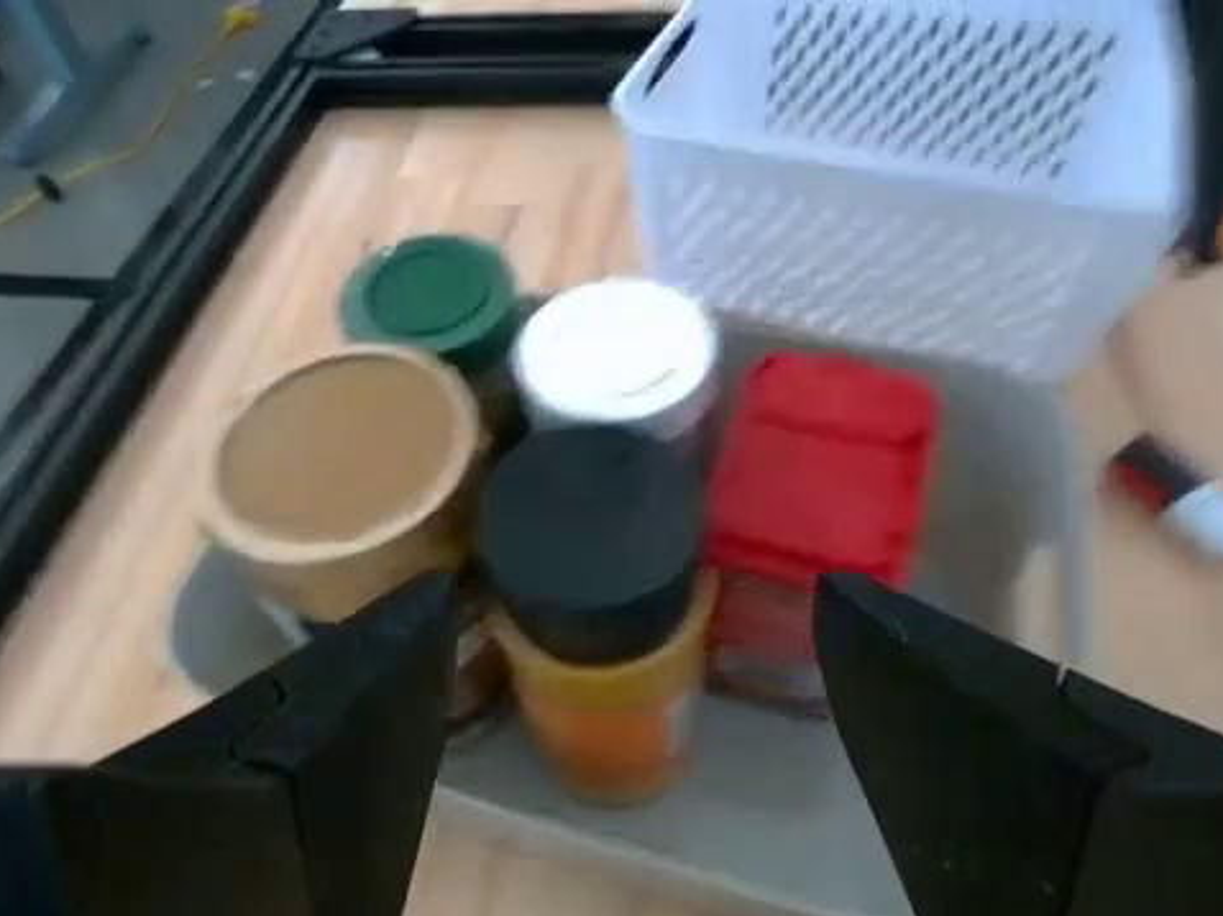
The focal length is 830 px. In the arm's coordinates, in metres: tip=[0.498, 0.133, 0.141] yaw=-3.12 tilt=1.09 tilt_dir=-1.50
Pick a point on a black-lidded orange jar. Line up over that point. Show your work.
Black-lidded orange jar: at (599, 607)
Where the gripper would land: (663, 867)
Gap right in the image ≈ -0.008 m
Gap up in the image ≈ 0.020 m
Image right, in the arm's axes = (cos(yaw), sin(yaw)) = (cos(-3.12), sin(-3.12)) = (-1.000, -0.022)
Image up, in the arm's axes = (-sin(yaw), cos(yaw)) = (0.022, -1.000)
Move = gap right · image right + gap up · image up = -0.008 · (-1.000, -0.022) + 0.020 · (0.022, -1.000) = (0.008, -0.020) m
New position = tip + move = (0.498, 0.133) + (0.008, -0.020) = (0.506, 0.113) m
Length of the move = √(0.008² + (-0.020)²) = 0.022 m
Lined up before the move (within 0.02 m)? 0.022 ≥ 0.02, so no
